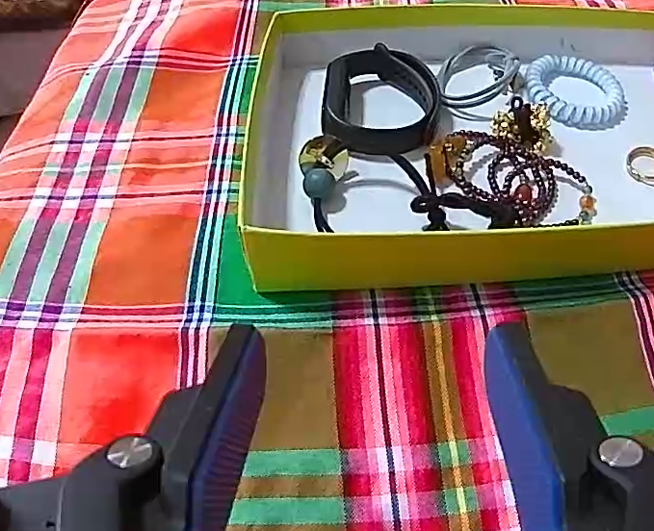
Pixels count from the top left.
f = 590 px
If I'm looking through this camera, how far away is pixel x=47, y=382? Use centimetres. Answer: 19.1 centimeters.
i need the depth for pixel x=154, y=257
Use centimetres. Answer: 22.4 centimeters.
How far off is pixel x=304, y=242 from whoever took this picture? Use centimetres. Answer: 19.0 centimeters.
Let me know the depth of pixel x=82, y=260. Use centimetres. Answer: 22.5 centimeters.
